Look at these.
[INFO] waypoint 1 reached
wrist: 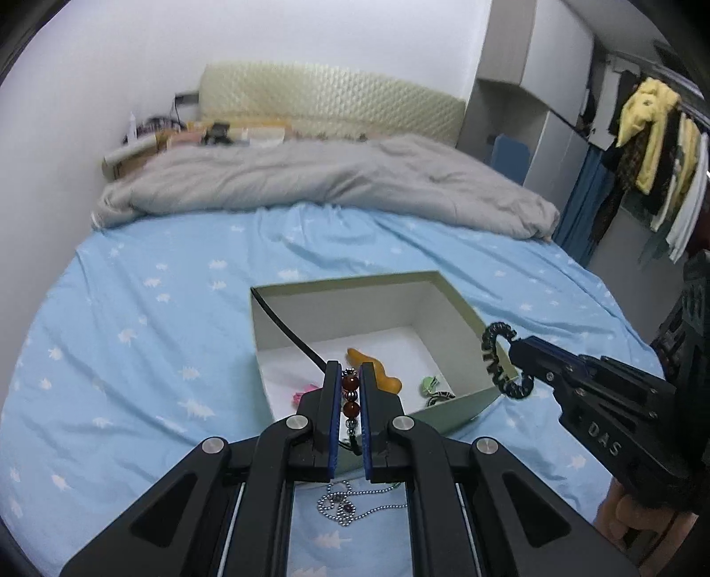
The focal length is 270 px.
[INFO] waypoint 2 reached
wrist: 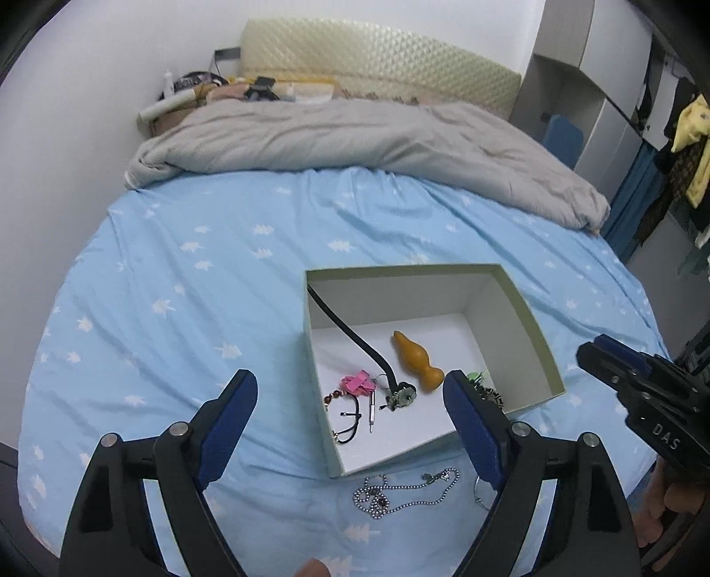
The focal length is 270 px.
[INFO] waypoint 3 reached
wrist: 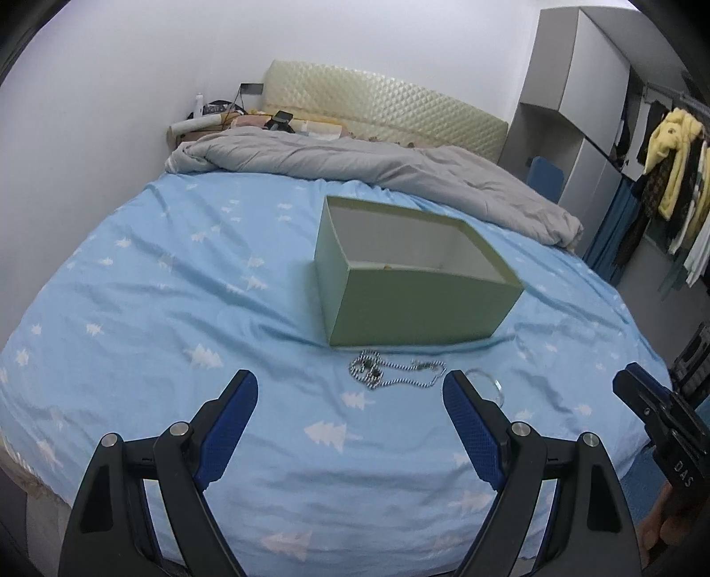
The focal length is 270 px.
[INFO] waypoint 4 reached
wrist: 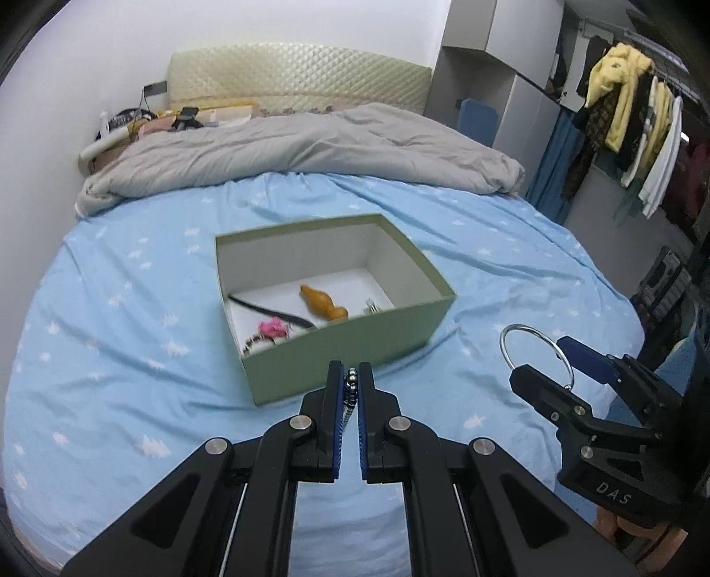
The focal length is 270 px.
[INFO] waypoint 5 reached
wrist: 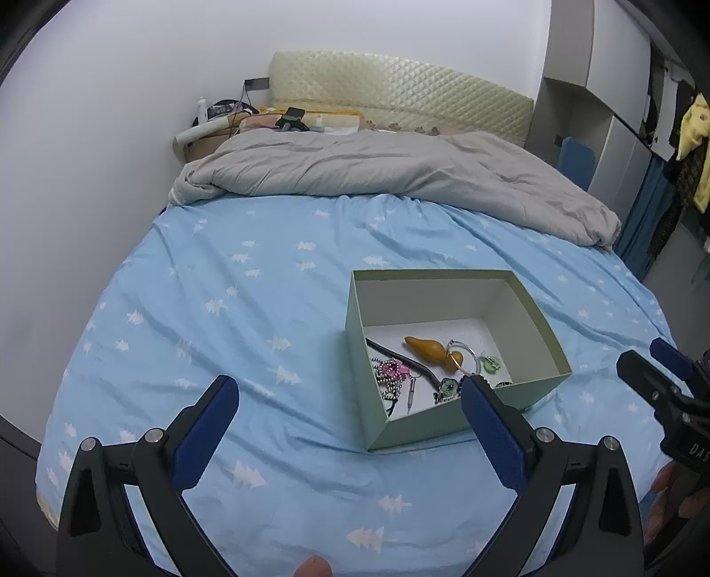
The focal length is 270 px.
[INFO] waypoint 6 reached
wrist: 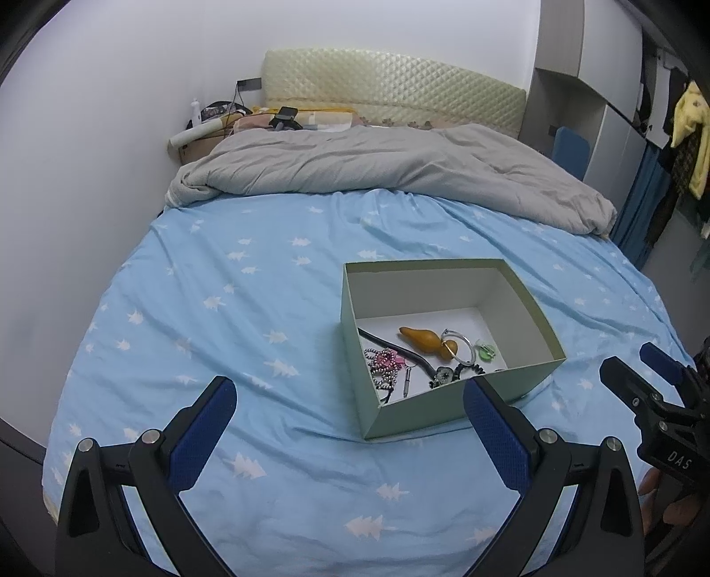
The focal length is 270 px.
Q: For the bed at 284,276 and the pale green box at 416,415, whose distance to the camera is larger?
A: The bed.
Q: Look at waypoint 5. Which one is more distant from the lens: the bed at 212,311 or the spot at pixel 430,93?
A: The spot at pixel 430,93.
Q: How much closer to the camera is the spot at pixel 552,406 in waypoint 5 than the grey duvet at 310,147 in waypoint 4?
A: 14.5 inches.
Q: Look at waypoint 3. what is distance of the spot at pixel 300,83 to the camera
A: 53.4 inches.
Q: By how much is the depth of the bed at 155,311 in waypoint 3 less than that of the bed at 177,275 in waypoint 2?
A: 3.1 inches.
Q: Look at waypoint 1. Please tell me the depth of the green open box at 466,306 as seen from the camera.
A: 12.4 inches.
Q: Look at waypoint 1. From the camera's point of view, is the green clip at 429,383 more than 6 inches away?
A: Yes.
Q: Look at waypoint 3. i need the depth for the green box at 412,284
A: 10.4 inches.
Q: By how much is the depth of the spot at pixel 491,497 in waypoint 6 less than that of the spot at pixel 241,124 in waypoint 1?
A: 40.0 inches.
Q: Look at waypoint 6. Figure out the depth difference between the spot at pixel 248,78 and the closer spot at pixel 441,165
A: 23.0 inches.
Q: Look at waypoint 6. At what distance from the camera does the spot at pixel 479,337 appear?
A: 15.4 inches.
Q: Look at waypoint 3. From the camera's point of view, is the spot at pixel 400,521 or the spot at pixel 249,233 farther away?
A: The spot at pixel 249,233.
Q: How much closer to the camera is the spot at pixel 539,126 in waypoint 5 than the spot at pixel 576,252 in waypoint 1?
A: 16.7 inches.
